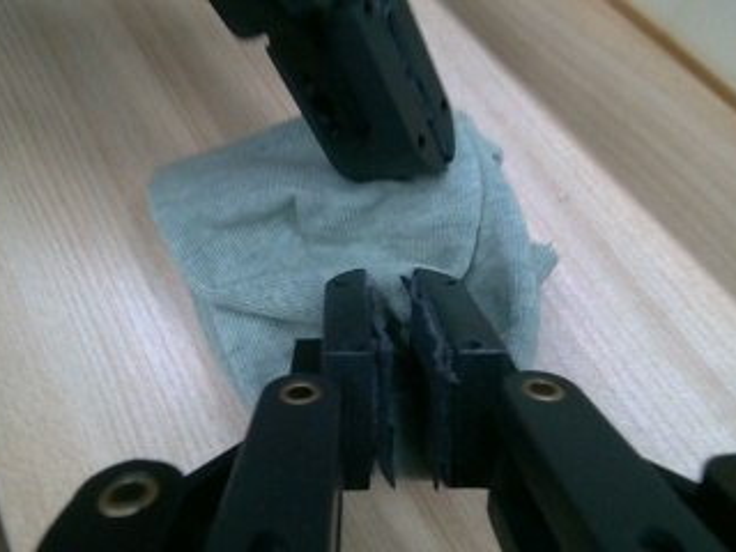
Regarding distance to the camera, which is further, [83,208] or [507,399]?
[83,208]

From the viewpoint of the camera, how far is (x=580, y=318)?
0.126 metres

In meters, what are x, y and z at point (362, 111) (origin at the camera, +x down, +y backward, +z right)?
(-0.033, -0.101, -0.001)

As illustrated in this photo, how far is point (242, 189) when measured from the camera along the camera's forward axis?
10.8cm

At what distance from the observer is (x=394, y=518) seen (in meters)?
0.110

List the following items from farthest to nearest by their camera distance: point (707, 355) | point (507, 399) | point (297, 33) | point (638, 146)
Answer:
point (638, 146)
point (707, 355)
point (297, 33)
point (507, 399)

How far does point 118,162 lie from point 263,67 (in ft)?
0.174

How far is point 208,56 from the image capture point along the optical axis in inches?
6.20

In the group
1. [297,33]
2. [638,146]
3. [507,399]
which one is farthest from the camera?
[638,146]

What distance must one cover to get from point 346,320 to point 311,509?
33 millimetres

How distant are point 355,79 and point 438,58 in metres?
0.072

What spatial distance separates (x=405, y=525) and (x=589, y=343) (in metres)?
0.061

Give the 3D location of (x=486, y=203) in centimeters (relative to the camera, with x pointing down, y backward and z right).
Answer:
(-1.5, -10.2, 2.4)

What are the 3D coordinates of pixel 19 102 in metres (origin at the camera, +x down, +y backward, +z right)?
(-0.055, -0.152, -0.110)

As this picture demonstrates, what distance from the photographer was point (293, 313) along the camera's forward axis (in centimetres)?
9.5

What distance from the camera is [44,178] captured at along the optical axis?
14.2 cm

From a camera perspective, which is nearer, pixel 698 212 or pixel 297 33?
pixel 297 33

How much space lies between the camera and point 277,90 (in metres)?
0.152

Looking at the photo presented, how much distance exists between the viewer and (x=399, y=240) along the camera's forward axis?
0.330 feet

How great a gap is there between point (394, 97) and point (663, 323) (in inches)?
3.39

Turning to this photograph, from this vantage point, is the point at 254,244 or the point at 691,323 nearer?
the point at 254,244

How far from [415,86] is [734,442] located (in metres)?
0.107

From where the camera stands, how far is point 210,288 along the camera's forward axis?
100 millimetres
